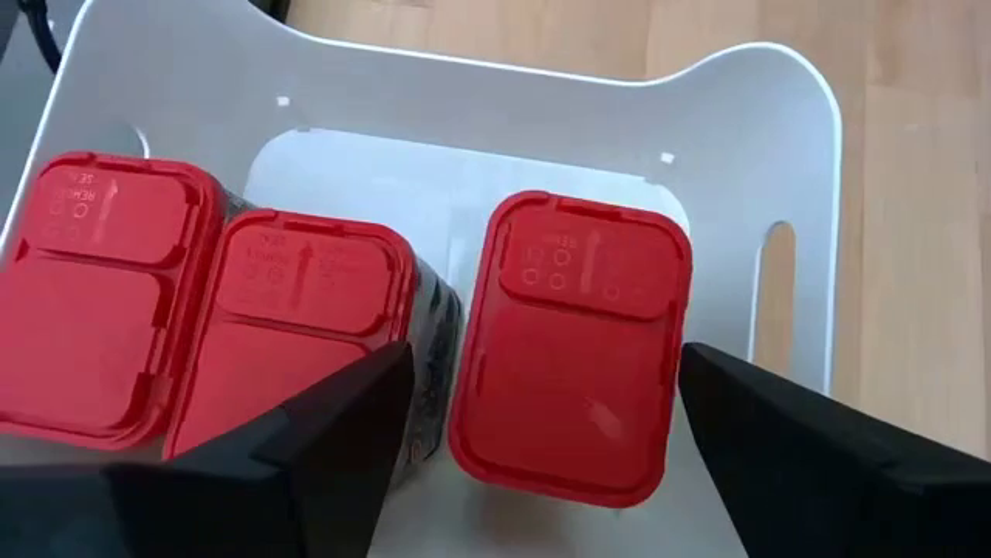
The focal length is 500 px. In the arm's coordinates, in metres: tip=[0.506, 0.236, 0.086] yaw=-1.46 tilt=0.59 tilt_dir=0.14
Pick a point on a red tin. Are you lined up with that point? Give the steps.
Red tin: pixel (565, 347)
Going straight down, the gripper lands at: (546, 371)
Gap right in the picture ≈ 0.004 m
Gap up in the picture ≈ 0.005 m
Picture right, in the arm's axes = (cos(yaw), sin(yaw)) = (cos(-1.46), sin(-1.46)) = (0.111, -0.994)
Picture up, in the arm's axes = (-sin(yaw), cos(yaw)) = (0.994, 0.111)
Move = gap right × picture right + gap up × picture up = 0.004 × (0.111, -0.994) + 0.005 × (0.994, 0.111) = (0.005, -0.003) m
New position = tip + move = (0.506, 0.236) + (0.005, -0.003) = (0.511, 0.233) m
Distance to move = √(0.005² + (-0.003)²) = 0.006 m
Lined up (within 0.02 m)? 0.006 < 0.02, so yes
